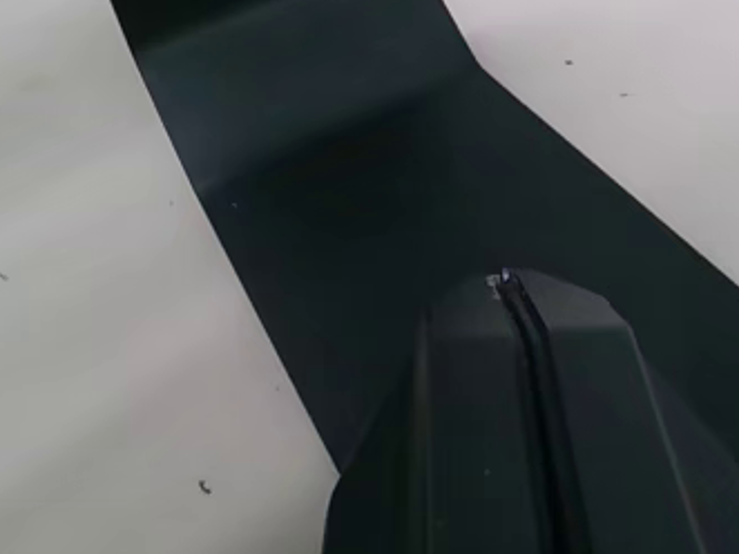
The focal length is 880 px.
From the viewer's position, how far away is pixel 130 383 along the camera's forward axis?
11.7cm

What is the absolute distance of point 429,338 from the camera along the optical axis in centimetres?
8.0

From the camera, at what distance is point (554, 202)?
0.409 feet

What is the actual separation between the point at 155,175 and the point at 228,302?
1.31 inches

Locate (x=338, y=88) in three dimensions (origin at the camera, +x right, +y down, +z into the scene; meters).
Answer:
(-0.005, -0.031, 0.143)

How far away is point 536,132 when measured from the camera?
13.5 centimetres

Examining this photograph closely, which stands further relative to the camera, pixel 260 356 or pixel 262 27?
pixel 262 27

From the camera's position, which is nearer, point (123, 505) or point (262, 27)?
point (123, 505)

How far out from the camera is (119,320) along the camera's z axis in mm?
124

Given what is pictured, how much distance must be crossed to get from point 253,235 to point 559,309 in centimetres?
5.9

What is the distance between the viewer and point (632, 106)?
14.1cm

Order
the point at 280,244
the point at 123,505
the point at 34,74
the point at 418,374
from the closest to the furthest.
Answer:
the point at 418,374
the point at 123,505
the point at 280,244
the point at 34,74

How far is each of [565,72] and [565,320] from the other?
0.273 ft

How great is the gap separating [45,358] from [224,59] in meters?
0.054

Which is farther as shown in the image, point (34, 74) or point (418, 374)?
point (34, 74)

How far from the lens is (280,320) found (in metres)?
0.119

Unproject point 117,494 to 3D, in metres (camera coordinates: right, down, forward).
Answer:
(-0.029, 0.025, 0.106)

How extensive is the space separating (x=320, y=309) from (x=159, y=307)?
0.024 metres

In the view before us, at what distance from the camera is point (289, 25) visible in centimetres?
14.4

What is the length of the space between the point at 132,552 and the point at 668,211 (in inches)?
3.27

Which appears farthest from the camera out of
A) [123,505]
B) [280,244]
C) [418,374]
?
[280,244]

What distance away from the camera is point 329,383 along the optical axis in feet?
0.364

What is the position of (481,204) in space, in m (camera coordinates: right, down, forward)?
(0.016, -0.010, 0.126)
